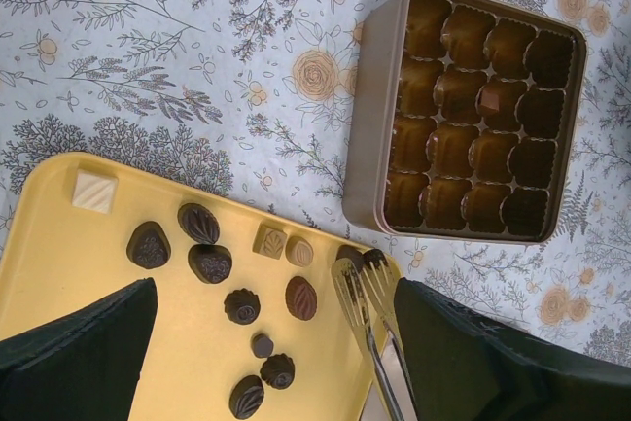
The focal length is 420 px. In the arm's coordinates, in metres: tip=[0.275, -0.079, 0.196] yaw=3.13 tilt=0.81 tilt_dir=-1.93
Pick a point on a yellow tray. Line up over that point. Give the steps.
Yellow tray: at (65, 267)
Going straight down, the gripper lands at: (202, 236)
Error right in the image ≈ -0.095 m
Error up in the image ≈ -0.020 m
Image right, in the arm's axes = (cos(yaw), sin(yaw)) = (cos(3.13), sin(3.13)) = (-1.000, 0.012)
Image up, in the arm's axes = (-sin(yaw), cos(yaw)) = (-0.012, -1.000)
Move = error right × image right + error up × image up = -0.095 × (-1.000, 0.012) + (-0.020) × (-0.012, -1.000) = (0.095, 0.019) m
Target = tip + move = (0.275, -0.079) + (0.095, 0.019) = (0.370, -0.060) m
Distance to move = √(0.095² + 0.019²) = 0.097 m
Lined up to begin with (within 0.02 m)? 0.097 ≥ 0.02, so no
